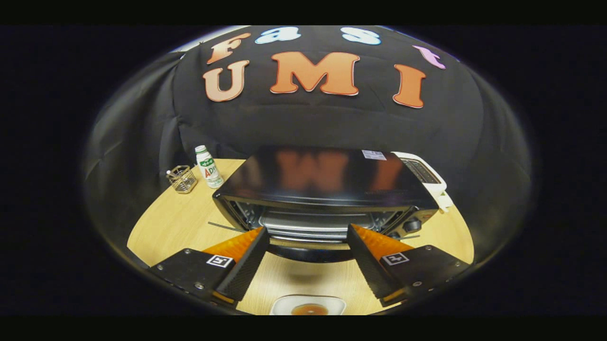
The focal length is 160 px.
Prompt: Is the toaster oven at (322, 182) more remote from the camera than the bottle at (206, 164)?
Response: No.

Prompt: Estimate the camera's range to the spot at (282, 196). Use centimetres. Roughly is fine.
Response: 22 centimeters.

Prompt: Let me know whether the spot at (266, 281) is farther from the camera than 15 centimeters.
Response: Yes.

